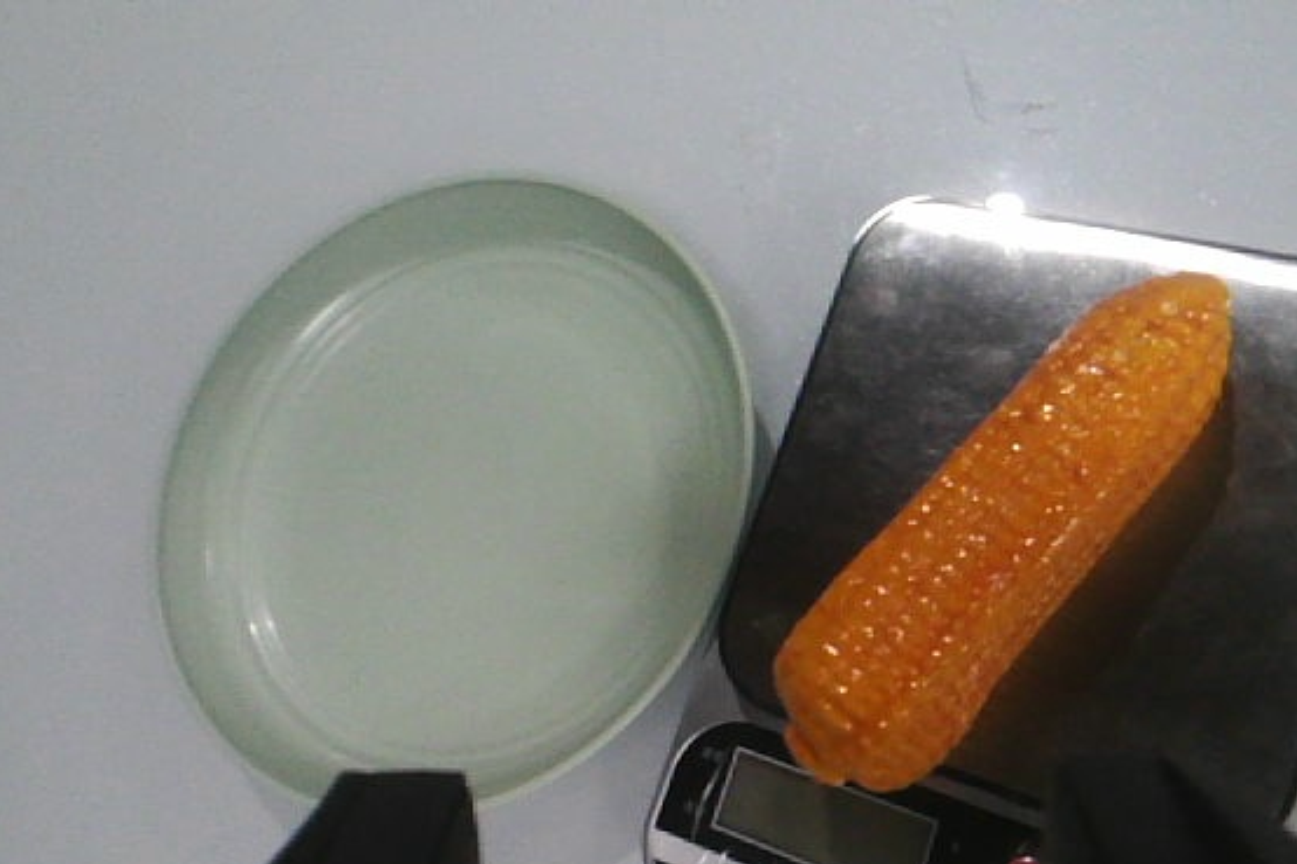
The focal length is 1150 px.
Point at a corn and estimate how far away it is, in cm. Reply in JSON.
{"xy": [888, 668], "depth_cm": 23.8}
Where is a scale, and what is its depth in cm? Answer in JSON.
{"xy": [1195, 649], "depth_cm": 25.9}
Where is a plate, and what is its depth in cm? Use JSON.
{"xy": [455, 497], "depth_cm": 35.8}
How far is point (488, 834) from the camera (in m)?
0.336
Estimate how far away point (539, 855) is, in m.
0.331
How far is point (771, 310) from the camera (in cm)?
35.0
